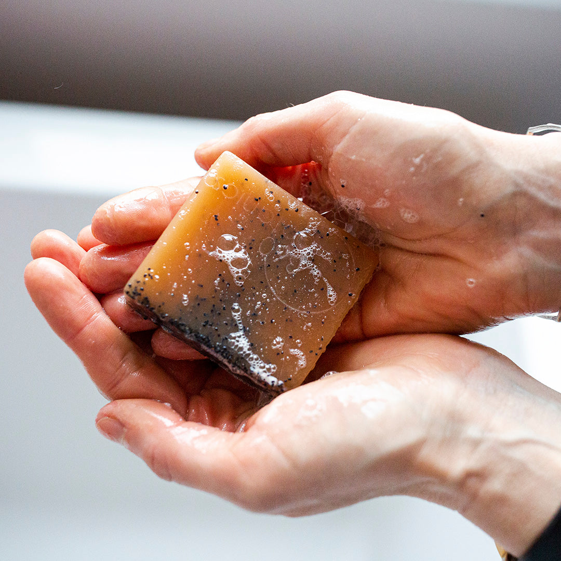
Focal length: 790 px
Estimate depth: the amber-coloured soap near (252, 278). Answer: 0.284 metres
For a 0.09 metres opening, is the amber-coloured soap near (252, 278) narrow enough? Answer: yes
